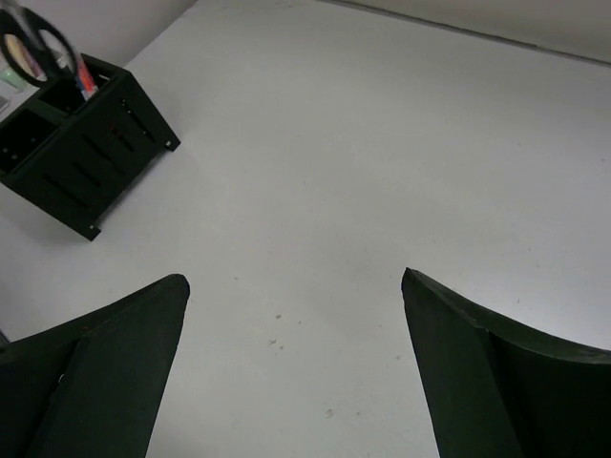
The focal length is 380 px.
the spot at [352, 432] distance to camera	0.338 meters
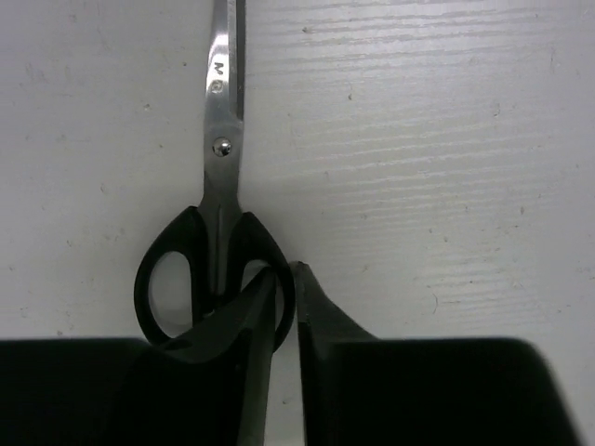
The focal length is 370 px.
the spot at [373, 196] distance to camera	0.142 meters
